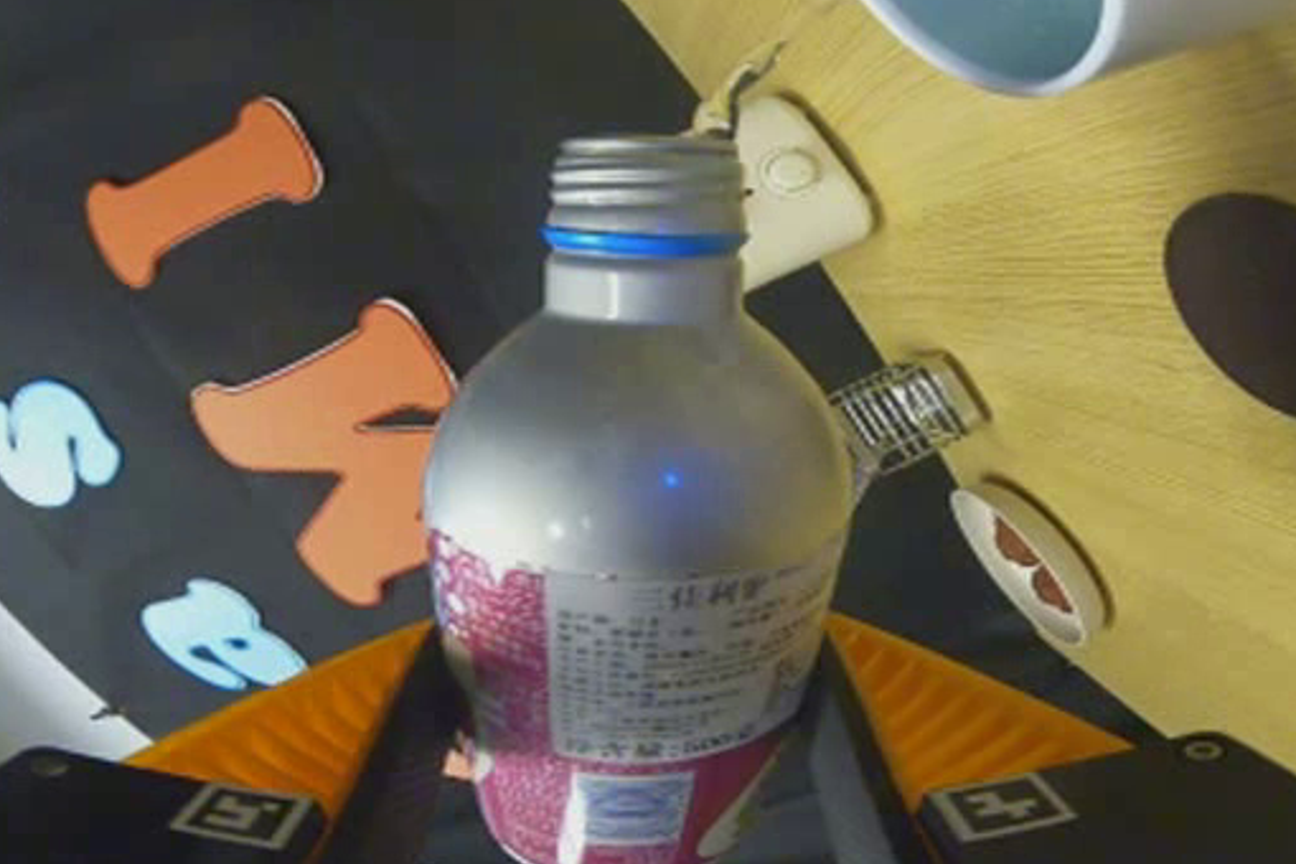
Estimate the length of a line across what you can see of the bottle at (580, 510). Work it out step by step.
Actual span ≈ 5.8 cm
Edges: (425, 510), (850, 510)
Span in pixels = 850 − 425 = 425 px
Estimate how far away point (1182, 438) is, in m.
0.326
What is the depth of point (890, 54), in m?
0.365
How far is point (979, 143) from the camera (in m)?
0.349
